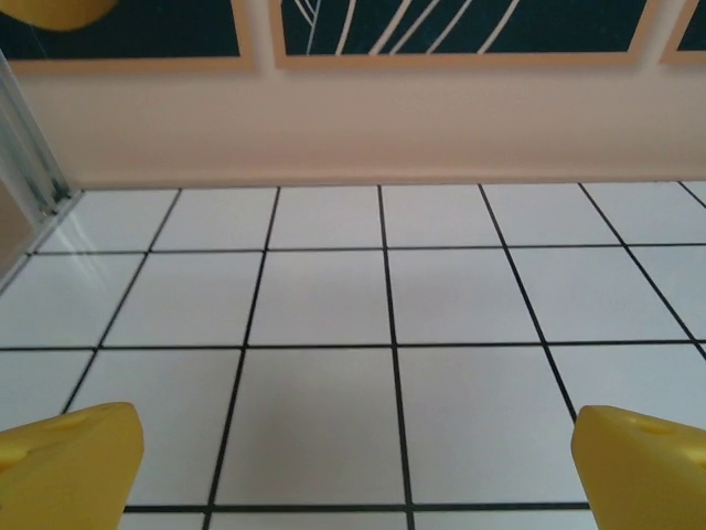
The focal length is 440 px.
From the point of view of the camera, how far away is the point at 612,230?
0.38m

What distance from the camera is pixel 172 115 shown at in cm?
43.0

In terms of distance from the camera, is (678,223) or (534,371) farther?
(678,223)

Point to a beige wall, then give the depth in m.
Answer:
(353,133), 0.440 m

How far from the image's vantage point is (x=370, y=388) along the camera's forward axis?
0.27m

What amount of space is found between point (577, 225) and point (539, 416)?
0.20 meters

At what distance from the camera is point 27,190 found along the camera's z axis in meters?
0.44

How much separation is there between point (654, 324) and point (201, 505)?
30.7 centimetres

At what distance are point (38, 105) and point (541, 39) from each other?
1.573 feet

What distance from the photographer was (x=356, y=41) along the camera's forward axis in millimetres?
385

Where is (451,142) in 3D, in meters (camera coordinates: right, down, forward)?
(0.103, -0.127, 0.446)

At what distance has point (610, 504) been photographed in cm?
8.2

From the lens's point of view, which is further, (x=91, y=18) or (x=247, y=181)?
(x=247, y=181)

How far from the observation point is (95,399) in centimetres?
26.2

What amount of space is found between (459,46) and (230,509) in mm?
393

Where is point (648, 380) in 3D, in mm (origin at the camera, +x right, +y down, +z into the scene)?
(182, 69, 265)

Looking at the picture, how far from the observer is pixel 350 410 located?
0.836 feet

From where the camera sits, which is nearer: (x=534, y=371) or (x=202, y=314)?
(x=534, y=371)
